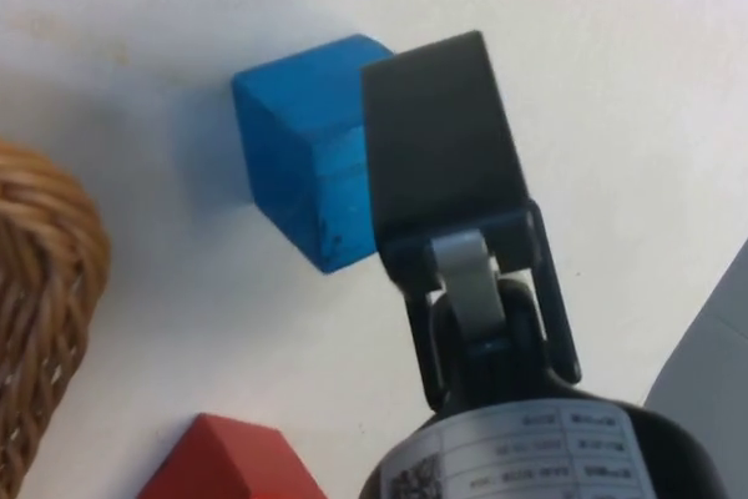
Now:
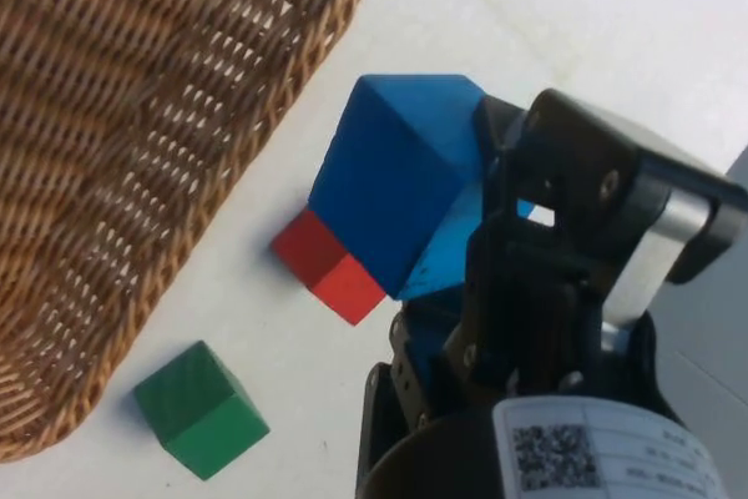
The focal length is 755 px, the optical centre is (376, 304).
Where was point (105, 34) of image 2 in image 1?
out of view
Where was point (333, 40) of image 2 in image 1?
[65, 374]
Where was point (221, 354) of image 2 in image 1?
out of view
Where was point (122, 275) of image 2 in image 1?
out of view
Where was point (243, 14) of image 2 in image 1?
out of view
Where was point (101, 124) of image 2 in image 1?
out of view
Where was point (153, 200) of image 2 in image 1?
out of view
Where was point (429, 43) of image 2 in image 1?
hidden
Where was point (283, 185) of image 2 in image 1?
[130, 436]
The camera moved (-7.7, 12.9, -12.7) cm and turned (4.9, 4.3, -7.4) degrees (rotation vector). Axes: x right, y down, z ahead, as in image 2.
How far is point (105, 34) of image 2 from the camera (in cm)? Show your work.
Same point in image 1: out of view, so can't triangulate
Estimated depth ≈ 30.7 cm
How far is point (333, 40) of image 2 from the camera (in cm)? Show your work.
Same point in image 1: (65, 374)
Lens distortion: small
Without the rotation = (65, 374) rotated by (-4.9, -4.3, 7.4) degrees = (-18, 397)
Shift in y = 397 - 40 = 357 px
Pixels from centre = 397 - 304 = 93 px
Depth = (focal length × move down - pixels from centre × move ahead) / shift = (755 × 12.9 - 93 × (-12.7)) / 357 = (9739.5 - (-1181.1)) / 357 = 10920.6 / 357 = 30.6 cm
